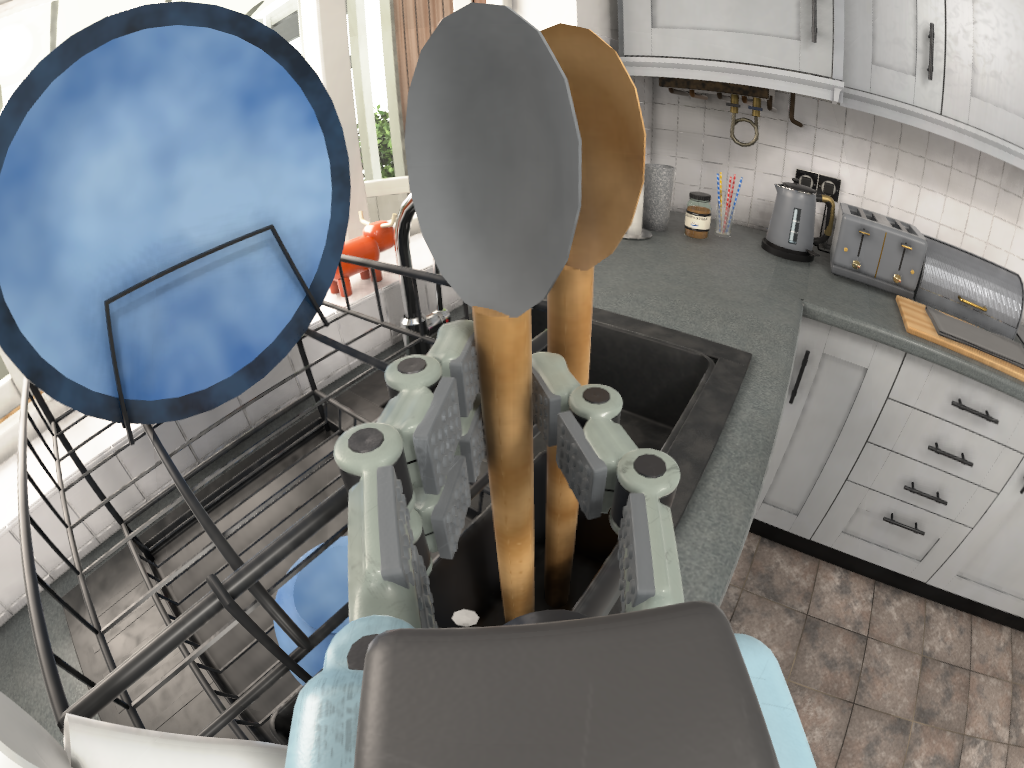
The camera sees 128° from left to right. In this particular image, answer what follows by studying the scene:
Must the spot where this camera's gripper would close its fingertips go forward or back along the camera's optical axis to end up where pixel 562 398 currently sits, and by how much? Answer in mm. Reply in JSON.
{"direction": "back", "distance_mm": 18}

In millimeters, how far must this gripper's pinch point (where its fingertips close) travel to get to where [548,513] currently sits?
98

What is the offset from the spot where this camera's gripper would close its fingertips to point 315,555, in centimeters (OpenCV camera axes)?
(-9.0, 7.8, 4.5)

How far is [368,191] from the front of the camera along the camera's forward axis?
50.04 inches

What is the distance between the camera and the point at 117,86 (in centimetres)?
15.0

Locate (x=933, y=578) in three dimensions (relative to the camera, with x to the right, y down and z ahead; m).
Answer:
(1.403, 0.648, 0.967)

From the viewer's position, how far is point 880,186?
107.0 cm

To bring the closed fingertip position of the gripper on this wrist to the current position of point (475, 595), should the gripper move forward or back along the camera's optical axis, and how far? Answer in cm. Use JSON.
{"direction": "forward", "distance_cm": 10.3}

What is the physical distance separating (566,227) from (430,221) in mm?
43

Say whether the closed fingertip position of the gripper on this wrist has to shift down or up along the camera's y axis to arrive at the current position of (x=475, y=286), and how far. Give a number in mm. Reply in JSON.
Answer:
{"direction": "up", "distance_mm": 29}

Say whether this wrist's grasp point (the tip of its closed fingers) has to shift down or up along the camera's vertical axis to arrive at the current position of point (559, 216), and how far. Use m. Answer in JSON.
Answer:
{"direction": "up", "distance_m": 0.041}

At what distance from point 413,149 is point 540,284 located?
0.050m

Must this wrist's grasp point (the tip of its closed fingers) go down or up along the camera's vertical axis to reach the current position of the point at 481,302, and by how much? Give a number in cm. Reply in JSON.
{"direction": "up", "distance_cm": 2.4}

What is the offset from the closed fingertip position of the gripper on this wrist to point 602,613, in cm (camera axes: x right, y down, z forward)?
(5.5, 13.1, 9.5)

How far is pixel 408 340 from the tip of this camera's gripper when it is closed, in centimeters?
59.8

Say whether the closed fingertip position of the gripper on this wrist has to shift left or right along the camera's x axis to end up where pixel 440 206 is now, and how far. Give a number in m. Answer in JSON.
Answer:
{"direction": "left", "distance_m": 0.017}

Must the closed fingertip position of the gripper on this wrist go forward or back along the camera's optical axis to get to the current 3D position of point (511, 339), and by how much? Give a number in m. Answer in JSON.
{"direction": "back", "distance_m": 0.025}

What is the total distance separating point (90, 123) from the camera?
0.483ft

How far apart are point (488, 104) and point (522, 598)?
198mm

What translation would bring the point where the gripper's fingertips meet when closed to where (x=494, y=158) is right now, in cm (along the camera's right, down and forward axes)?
(-0.2, -6.0, -3.8)
